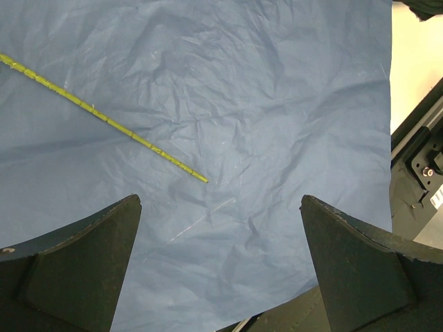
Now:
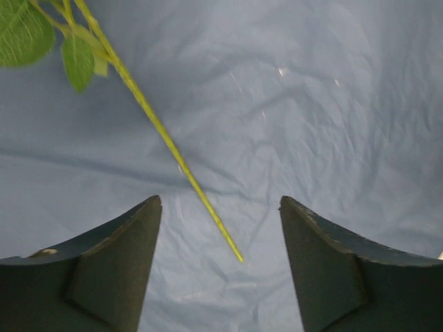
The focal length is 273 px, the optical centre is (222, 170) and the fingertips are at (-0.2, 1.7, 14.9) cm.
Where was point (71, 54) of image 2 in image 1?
out of view
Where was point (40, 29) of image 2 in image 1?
out of view
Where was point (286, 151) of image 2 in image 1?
[181, 67]
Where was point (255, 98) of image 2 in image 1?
[129, 38]
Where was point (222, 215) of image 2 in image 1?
[164, 147]
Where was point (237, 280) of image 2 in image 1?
[215, 202]
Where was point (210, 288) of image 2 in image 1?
[196, 219]
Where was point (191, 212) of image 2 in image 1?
[137, 156]
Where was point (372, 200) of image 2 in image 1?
[291, 76]
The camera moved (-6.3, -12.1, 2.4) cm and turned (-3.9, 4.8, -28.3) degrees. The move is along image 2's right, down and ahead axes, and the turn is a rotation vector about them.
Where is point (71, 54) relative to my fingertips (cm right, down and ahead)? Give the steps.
Same point in image 1: out of view, so can't triangulate
Depth by eye ≈ 14.9 cm
Right of the camera ≈ -8.4 cm
Down from the camera ≈ -6.4 cm
Offset = (right, down, depth) − fingertips = (-8.4, -6.4, 14.9) − (-0.2, 1.7, 14.9) = (-8.2, -8.1, 0.0) cm
Between the fingers? no
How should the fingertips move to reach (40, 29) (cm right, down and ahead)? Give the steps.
Same point in image 1: out of view, so can't triangulate
Depth by eye ≈ 13.1 cm
Right of the camera ≈ -8.9 cm
Down from the camera ≈ -6.9 cm
Offset = (right, down, depth) − fingertips = (-8.9, -6.9, 13.1) − (-0.2, 1.7, 14.9) = (-8.7, -8.6, -1.8) cm
Between the fingers? no
